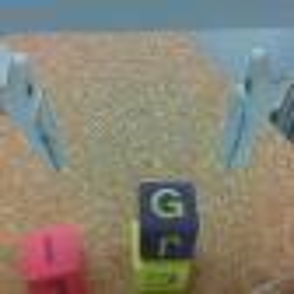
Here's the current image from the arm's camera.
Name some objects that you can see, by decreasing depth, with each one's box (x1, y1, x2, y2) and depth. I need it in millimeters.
- yellow-green letter cube: [133, 220, 189, 290], 235 mm
- red letter cube: [21, 224, 84, 294], 231 mm
- dark blue letter cube: [140, 182, 200, 259], 207 mm

